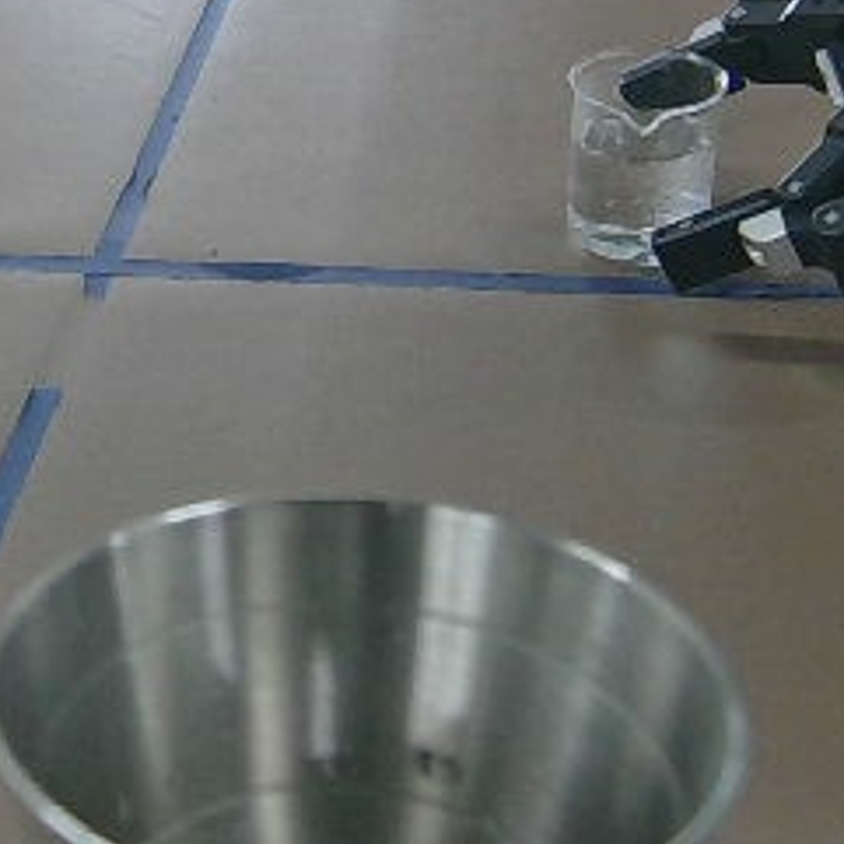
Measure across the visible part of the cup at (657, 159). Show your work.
Physical span ≈ 4.4 cm
Edges: (572, 152), (712, 165)
Span in pixels = √((712 - 572)² + (165 - 152)²) = 141 px
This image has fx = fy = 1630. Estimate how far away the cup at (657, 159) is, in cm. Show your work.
Distance from the camera = focal length · physical span / span in pixels = 1630 · 4.4 / 141 = 50.9 cm
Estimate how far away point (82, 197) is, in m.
0.61
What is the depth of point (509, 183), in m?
0.59
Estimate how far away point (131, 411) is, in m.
0.50
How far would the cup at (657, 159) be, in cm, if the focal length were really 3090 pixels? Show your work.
Distance from the camera = focal length · physical span / span in pixels = 3090 · 4.4 / 141 = 96.4 cm
